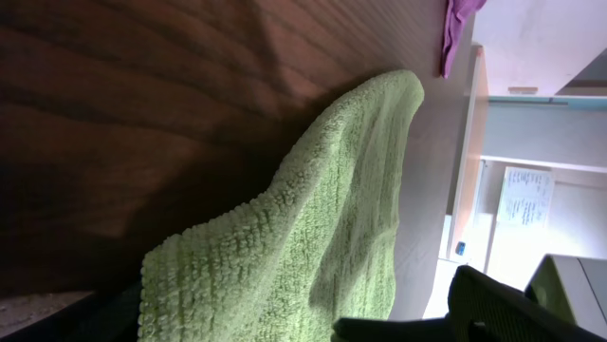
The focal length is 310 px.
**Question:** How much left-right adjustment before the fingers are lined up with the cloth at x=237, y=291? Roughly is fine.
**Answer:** My estimate is 2 centimetres to the left.

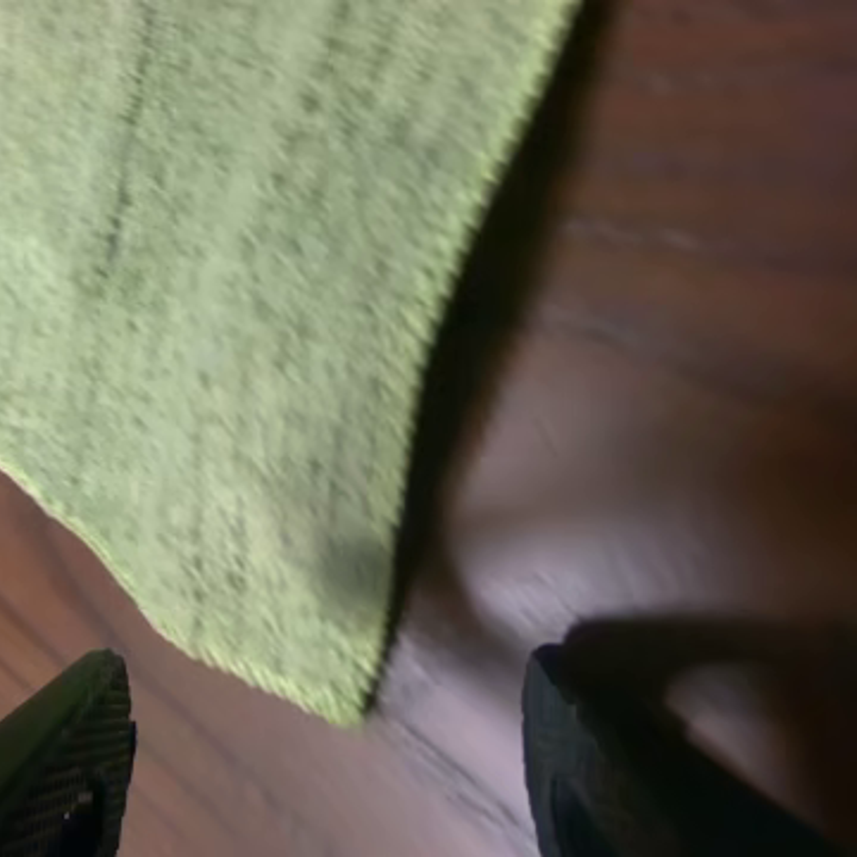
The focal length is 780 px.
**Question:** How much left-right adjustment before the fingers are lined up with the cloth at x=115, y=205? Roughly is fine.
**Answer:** My estimate is 4 centimetres to the left.

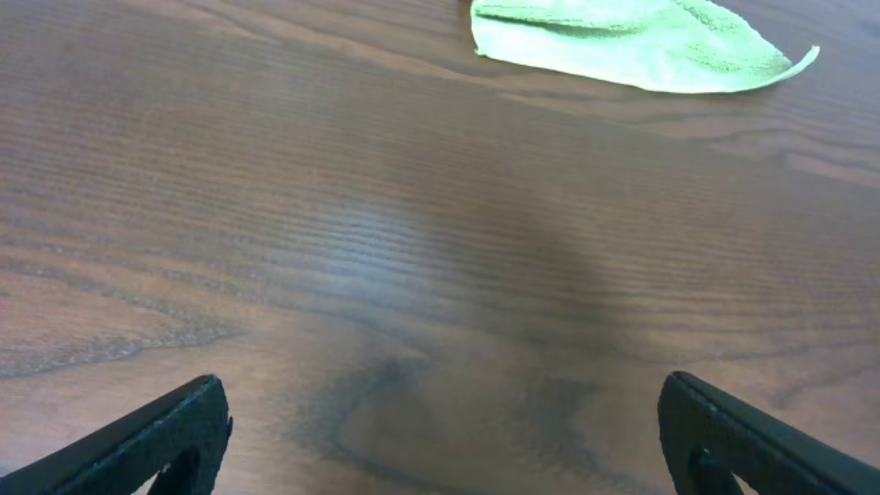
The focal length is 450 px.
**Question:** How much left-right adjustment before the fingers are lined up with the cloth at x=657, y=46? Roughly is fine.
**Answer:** My estimate is 17 centimetres to the right.

